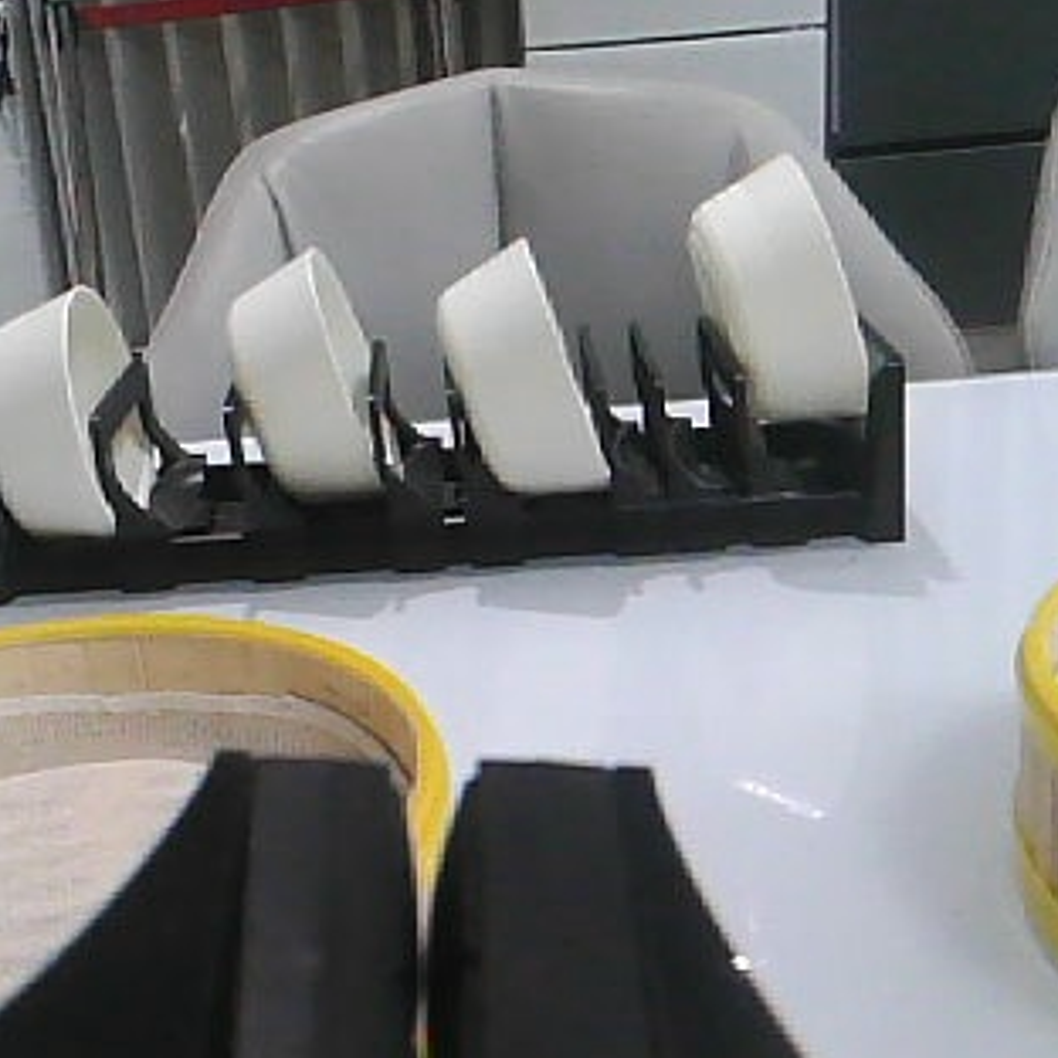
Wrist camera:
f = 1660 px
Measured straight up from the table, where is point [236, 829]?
0.212 m
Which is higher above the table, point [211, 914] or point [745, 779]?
point [211, 914]
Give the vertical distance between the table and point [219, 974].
0.213 m
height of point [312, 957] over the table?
0.211 m
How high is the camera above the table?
0.264 m
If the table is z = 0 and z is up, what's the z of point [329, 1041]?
0.211 m
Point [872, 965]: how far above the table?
0.000 m
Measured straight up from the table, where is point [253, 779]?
0.212 m
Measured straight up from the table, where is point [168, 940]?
0.214 m
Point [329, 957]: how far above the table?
0.211 m
